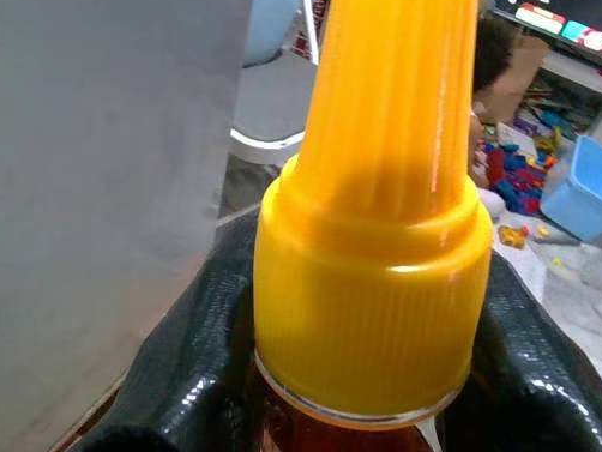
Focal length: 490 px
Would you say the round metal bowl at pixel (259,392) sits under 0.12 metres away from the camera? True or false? I can't spot any round metal bowl.
